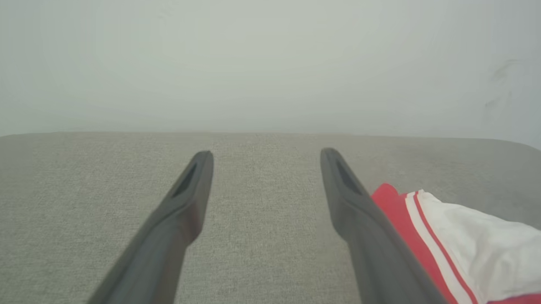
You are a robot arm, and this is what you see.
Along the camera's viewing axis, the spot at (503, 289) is 17.3 cm out.
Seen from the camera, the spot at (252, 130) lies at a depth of 66.4 cm.
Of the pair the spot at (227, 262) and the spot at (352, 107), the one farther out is the spot at (352, 107).
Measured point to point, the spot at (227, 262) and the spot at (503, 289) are 20.9 cm apart.
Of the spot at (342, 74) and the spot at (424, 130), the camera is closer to the spot at (342, 74).
